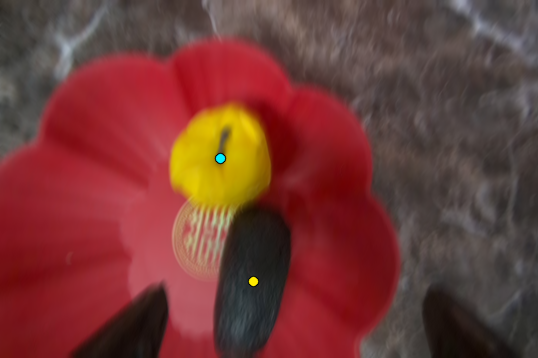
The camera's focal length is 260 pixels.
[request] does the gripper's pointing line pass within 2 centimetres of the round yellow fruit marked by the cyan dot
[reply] No
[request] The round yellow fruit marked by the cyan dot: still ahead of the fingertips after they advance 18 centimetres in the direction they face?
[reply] No
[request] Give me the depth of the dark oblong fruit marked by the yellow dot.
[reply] Looks like 16.0 centimetres.
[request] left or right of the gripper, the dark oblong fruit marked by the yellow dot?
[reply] left
